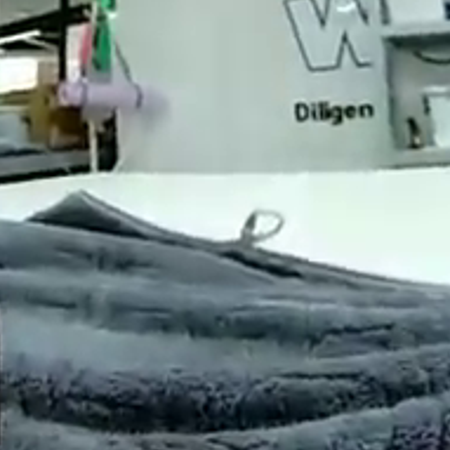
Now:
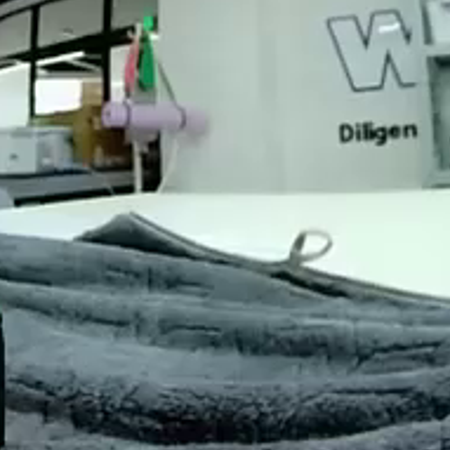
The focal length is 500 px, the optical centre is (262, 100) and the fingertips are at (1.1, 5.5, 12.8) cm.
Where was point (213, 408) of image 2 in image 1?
[160, 393]
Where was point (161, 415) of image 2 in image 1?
[109, 401]
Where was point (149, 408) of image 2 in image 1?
[96, 394]
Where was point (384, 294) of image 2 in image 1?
[337, 275]
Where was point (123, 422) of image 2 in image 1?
[71, 408]
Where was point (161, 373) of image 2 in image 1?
[109, 357]
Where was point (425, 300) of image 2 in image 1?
[378, 281]
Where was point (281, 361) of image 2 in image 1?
[231, 344]
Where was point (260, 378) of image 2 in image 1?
[209, 362]
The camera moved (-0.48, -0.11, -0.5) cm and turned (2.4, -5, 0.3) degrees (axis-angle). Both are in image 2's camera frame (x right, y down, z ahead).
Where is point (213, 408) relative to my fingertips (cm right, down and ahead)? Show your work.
Same point in image 1: (160, 393)
Lens distortion: too large to triangulate
Depth ≈ 16.3 cm
Right of the camera ≈ -1.9 cm
Down from the camera ≈ 11.7 cm
From the fingertips = (right, down, depth) - fingertips = (-1.9, 11.7, 16.3) - (1.1, 5.5, 12.8) = (-3.0, 6.2, 3.5) cm
If I closed now, would that point be between the fingertips? no
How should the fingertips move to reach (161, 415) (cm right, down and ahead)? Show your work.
Same point in image 1: (109, 401)
Lens distortion: too large to triangulate
Depth ≈ 16.4 cm
Right of the camera ≈ -4.0 cm
Down from the camera ≈ 12.3 cm
From the fingertips = (right, down, depth) - fingertips = (-4.0, 12.3, 16.4) - (1.1, 5.5, 12.8) = (-5.1, 6.8, 3.6) cm
If I closed now, would that point be between the fingertips? no
